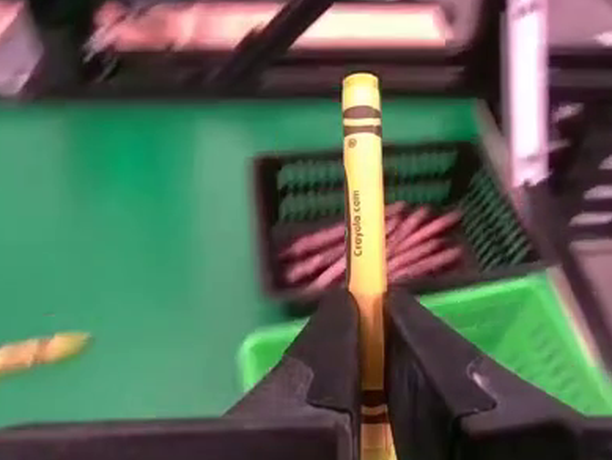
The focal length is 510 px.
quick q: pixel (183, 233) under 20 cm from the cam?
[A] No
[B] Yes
[A] No
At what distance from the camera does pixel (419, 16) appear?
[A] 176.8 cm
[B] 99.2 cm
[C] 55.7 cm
[C] 55.7 cm
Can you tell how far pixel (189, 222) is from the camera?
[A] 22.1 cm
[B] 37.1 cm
[B] 37.1 cm
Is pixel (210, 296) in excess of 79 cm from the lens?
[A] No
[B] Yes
[A] No
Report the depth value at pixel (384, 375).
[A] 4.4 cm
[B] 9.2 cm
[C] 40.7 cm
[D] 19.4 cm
[B] 9.2 cm
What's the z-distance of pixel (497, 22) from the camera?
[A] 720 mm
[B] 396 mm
[B] 396 mm
